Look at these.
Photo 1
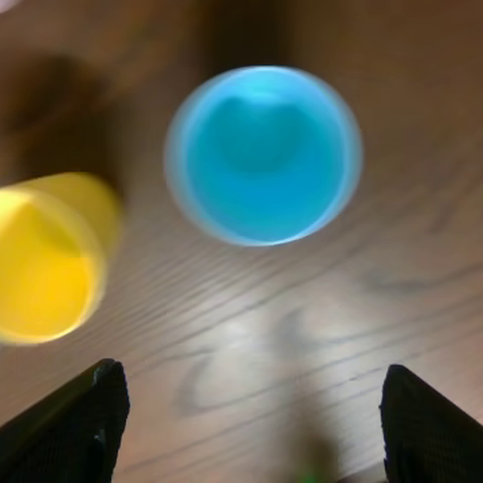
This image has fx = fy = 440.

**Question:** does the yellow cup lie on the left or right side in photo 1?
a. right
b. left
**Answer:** b.

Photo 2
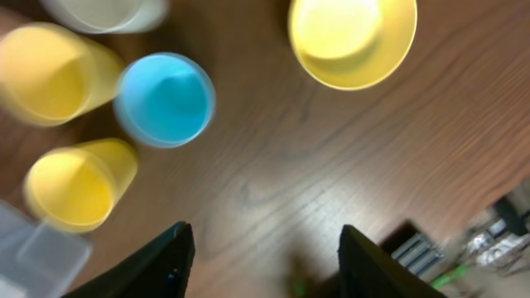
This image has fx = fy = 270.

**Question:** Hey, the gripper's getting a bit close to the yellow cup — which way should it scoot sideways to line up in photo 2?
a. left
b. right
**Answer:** a.

